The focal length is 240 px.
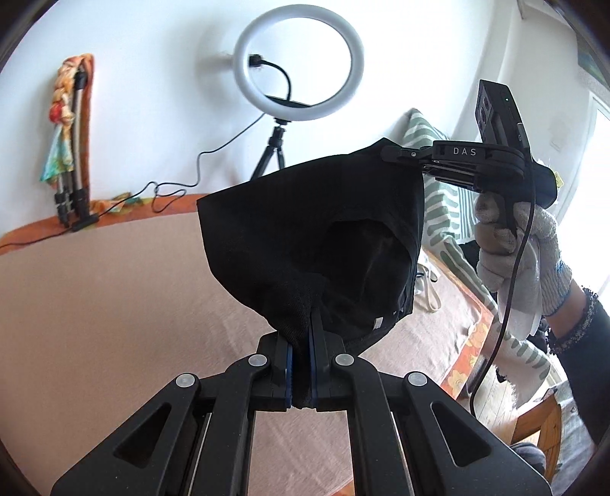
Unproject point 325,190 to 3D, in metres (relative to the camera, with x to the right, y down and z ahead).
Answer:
(0.020, -0.051, 0.184)

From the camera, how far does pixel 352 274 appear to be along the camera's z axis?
0.498 ft

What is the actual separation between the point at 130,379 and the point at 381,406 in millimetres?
251

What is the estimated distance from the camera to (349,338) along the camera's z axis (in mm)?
134

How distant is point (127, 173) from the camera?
0.374 meters

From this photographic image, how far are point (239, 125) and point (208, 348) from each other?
0.456 meters

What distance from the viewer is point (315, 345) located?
0.084m

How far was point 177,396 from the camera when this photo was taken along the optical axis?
0.179 feet

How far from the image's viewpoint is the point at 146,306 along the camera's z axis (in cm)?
24.9

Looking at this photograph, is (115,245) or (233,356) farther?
(115,245)

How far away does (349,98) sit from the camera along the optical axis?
383 mm

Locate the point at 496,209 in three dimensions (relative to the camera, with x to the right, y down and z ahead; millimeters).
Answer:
(171, -38, 148)

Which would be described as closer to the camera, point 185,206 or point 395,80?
point 185,206

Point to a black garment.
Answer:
(305, 237)

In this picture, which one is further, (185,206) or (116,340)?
(185,206)

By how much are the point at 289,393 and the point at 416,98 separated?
96.9 centimetres

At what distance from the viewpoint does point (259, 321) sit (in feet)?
0.945
